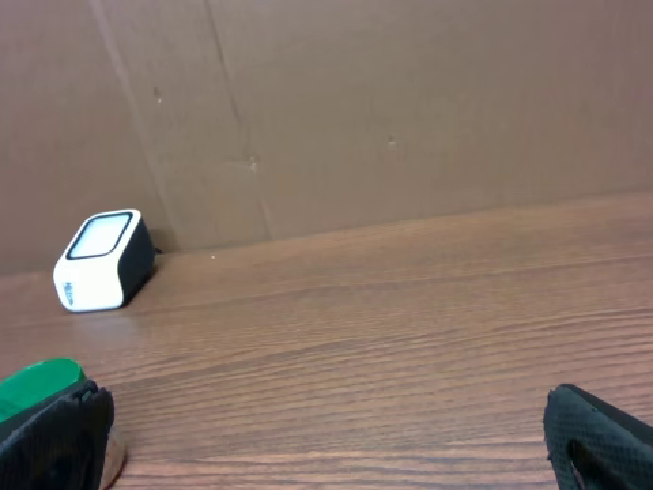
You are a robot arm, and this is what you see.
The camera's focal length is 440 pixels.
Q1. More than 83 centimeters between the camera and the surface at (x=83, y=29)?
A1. no

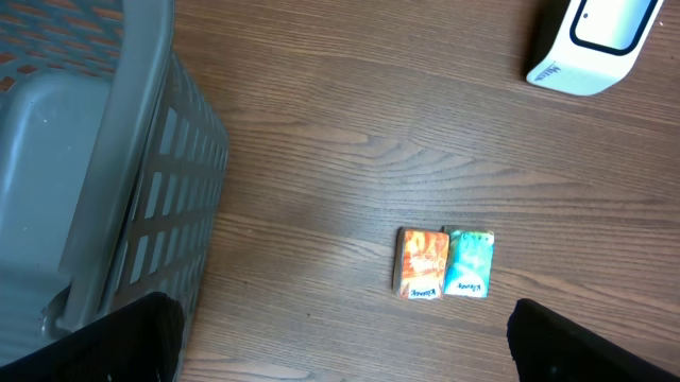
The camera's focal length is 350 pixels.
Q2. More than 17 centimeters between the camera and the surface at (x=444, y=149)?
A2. yes

